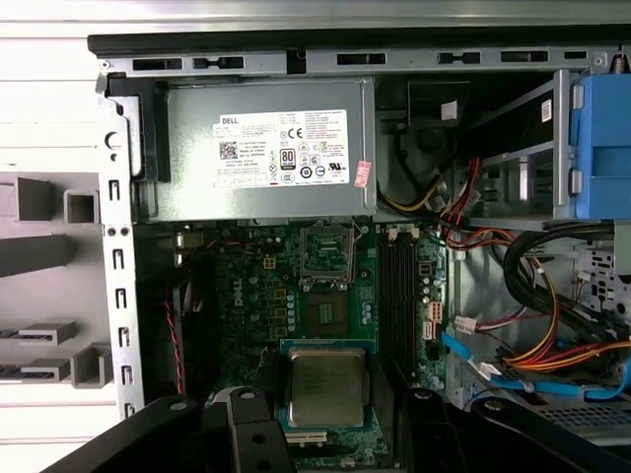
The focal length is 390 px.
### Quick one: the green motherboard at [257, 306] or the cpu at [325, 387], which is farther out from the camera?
the green motherboard

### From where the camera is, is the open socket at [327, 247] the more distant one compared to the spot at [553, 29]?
yes

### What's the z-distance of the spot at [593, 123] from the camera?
approximately 218 millimetres

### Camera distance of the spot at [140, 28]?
approximately 370 millimetres

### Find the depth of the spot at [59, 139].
approximately 377 millimetres

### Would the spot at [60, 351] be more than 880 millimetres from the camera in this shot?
no

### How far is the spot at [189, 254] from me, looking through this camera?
approximately 343 millimetres

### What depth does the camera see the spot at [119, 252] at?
approximately 214 millimetres

